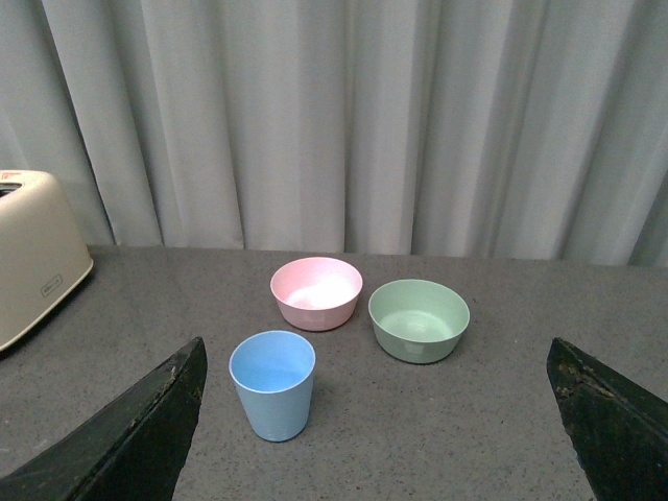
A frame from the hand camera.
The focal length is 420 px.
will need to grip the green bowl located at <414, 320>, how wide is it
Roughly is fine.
roughly 12 centimetres
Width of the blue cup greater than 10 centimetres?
no
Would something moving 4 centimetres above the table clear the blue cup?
no
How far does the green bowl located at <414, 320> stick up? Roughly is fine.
roughly 4 centimetres
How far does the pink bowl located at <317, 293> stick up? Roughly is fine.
roughly 4 centimetres
